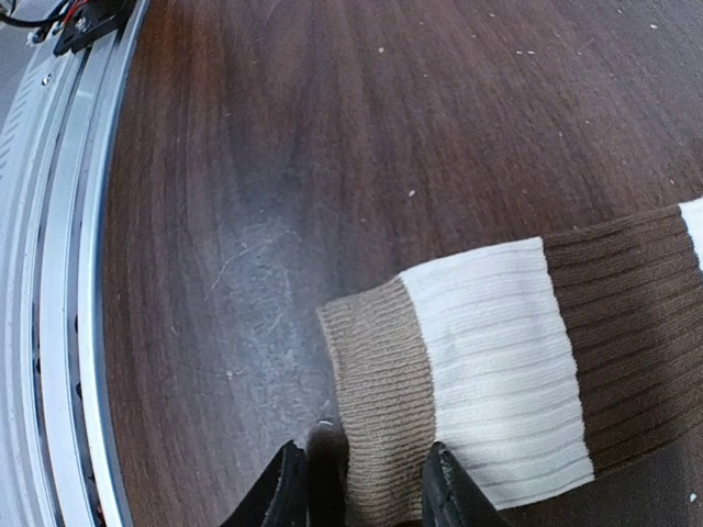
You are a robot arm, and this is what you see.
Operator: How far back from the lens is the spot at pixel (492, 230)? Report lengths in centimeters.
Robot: The camera is 11.0 centimeters from the spot at pixel (492, 230).
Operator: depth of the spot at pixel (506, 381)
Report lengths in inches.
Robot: It's 3.8 inches away.
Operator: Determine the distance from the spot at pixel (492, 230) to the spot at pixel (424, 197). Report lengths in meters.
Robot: Around 0.024 meters.
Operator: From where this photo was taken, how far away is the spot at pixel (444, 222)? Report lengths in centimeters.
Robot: 11.3 centimeters.
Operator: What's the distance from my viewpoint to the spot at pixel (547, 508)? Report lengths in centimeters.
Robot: Roughly 8.4 centimeters.
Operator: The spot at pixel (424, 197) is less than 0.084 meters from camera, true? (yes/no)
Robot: no
